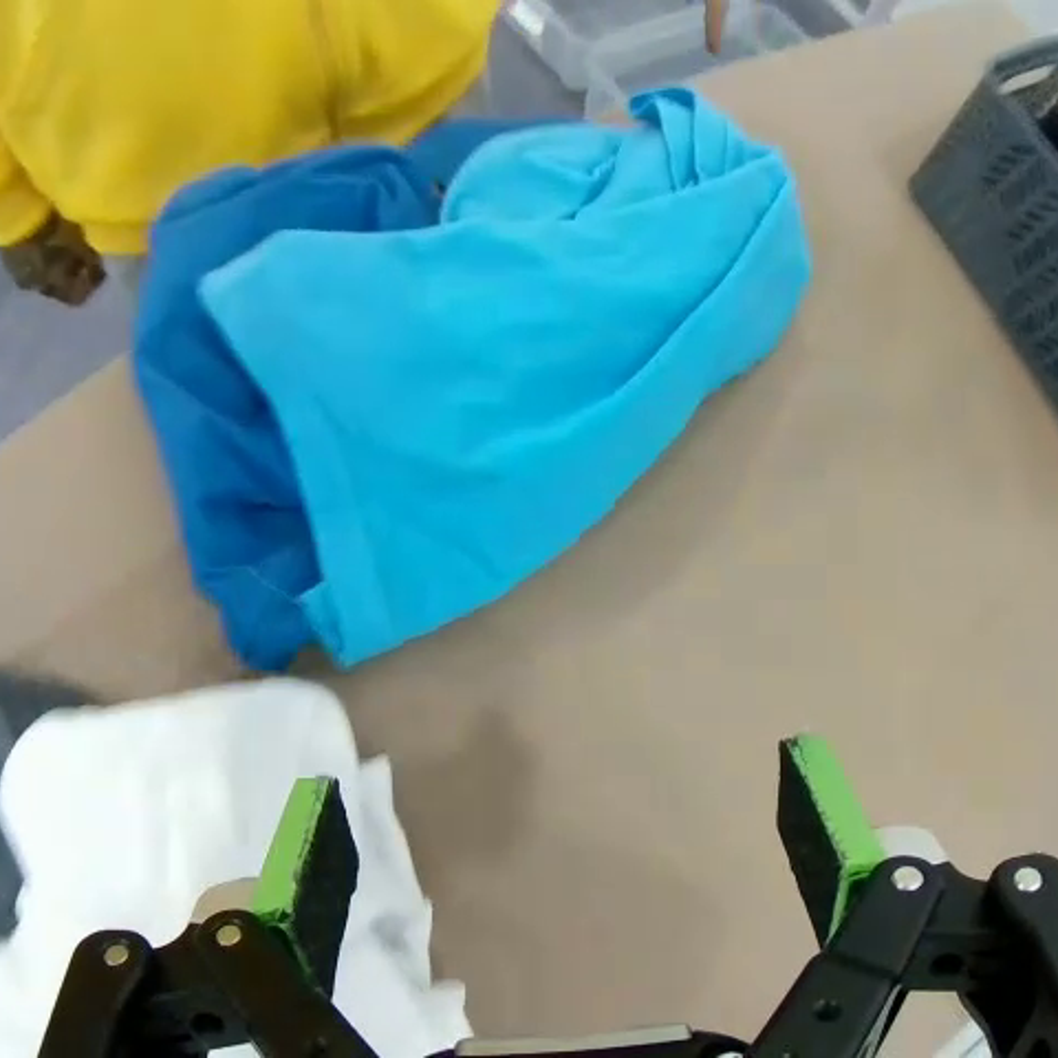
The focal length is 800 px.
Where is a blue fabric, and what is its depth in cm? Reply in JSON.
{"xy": [474, 375], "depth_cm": 31.1}
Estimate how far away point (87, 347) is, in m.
1.226
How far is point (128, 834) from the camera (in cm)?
22.1
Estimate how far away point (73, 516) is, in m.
0.356
